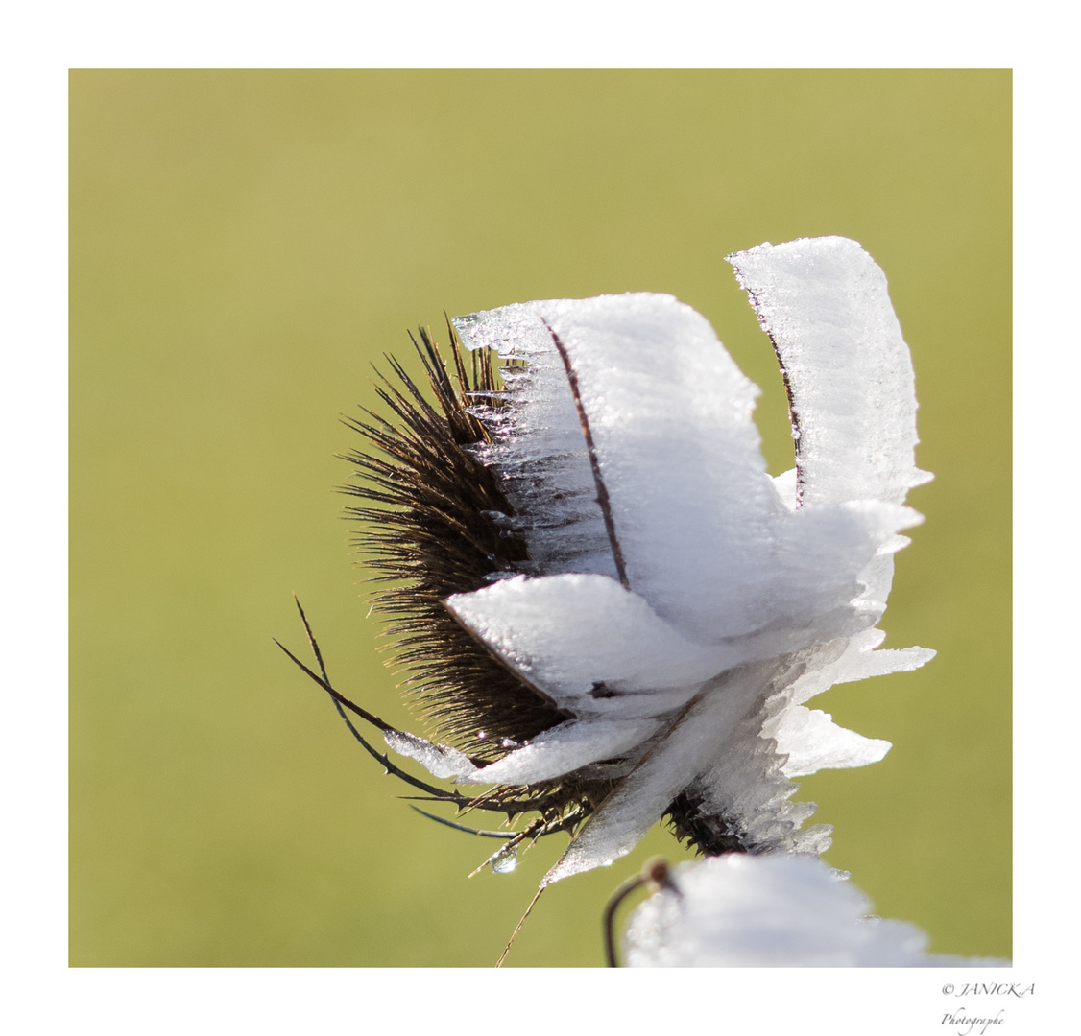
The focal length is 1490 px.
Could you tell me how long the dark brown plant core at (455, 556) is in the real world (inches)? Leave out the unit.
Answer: 2.3
